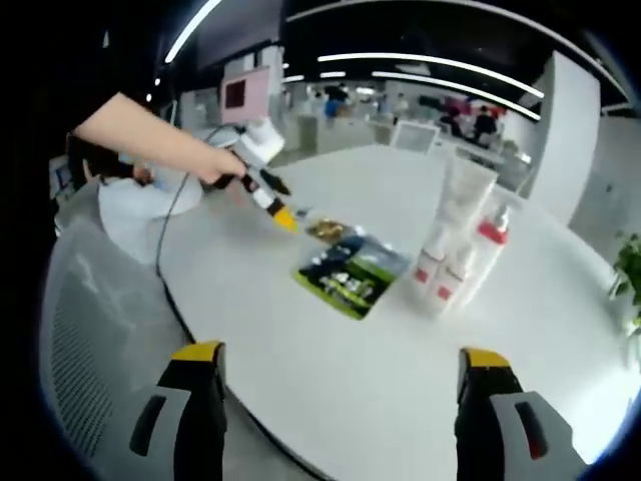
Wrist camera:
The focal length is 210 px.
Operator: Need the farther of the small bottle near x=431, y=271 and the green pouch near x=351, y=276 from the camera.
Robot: green pouch
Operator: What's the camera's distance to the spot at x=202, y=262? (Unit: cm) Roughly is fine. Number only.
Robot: 31
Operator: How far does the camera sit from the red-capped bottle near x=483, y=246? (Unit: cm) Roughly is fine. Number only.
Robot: 19
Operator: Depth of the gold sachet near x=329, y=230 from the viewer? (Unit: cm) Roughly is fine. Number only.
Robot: 38
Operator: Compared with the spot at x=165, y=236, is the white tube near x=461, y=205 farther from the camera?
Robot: No
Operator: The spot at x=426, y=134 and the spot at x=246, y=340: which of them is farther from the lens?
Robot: spot at x=426, y=134
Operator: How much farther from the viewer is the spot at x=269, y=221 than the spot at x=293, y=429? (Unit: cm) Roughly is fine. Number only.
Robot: 26
